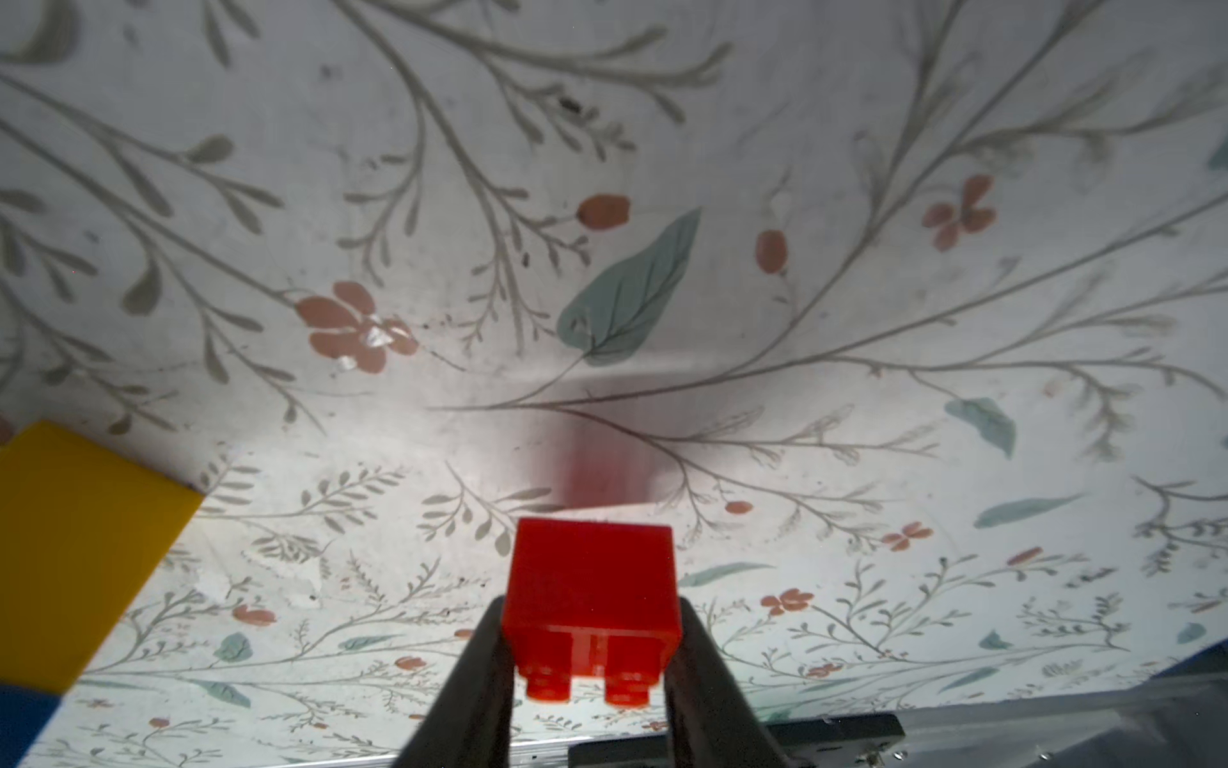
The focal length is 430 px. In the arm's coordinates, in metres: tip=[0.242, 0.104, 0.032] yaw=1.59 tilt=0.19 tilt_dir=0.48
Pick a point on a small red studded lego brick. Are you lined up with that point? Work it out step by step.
Small red studded lego brick: at (592, 589)
Spot straight below the gripper: (598, 622)
Offset right in the picture ≈ -0.002 m
Offset up in the picture ≈ 0.017 m
Picture right, in the arm's axes = (cos(yaw), sin(yaw)) = (cos(1.59), sin(1.59)) = (-0.019, 1.000)
Picture up, in the arm's axes = (-sin(yaw), cos(yaw)) = (-1.000, -0.019)
Move = offset right × picture right + offset up × picture up = -0.002 × (-0.019, 1.000) + 0.017 × (-1.000, -0.019) = (-0.017, -0.002) m
New position = tip + move = (0.242, 0.104) + (-0.017, -0.002) = (0.225, 0.102) m
Length of the move = √((-0.017)² + (-0.002)²) = 0.017 m
Lined up (within 0.02 m)? 0.017 < 0.02, so yes
